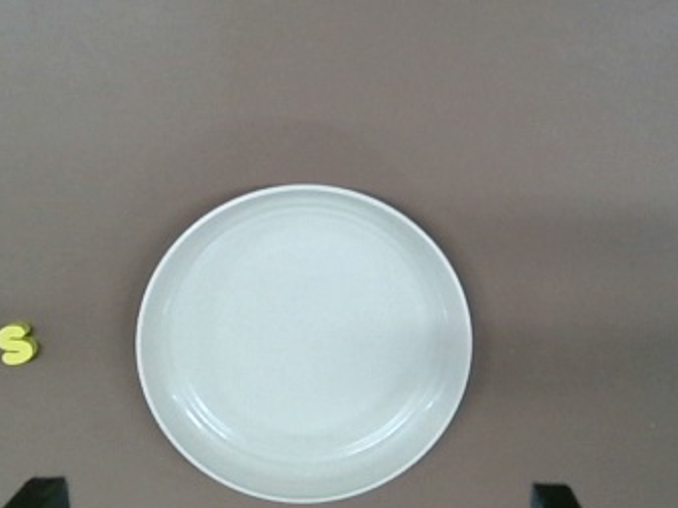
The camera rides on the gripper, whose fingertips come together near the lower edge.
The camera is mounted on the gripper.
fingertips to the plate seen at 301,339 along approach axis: 31 cm
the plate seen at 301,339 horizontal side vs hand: left
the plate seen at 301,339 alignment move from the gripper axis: 2 cm to the left, then 5 cm down
